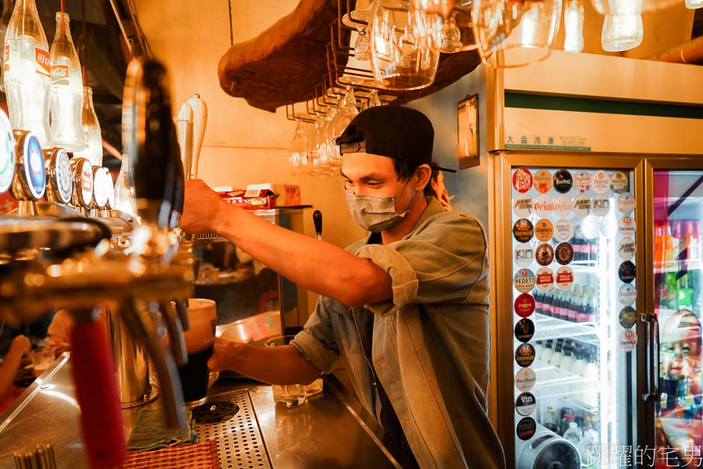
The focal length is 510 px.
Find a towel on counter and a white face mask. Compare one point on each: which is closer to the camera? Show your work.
Towel on counter: pixel (158, 432), depth ≈ 91.8 cm
White face mask: pixel (377, 210), depth ≈ 113.9 cm
Comparison: 91.8 < 113.9
Closer: towel on counter
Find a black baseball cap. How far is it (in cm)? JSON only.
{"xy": [391, 134], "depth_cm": 108.6}
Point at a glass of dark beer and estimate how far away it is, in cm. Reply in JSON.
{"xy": [198, 350], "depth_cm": 81.8}
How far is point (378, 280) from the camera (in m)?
0.916
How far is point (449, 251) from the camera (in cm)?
97.2
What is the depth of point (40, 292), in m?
0.328
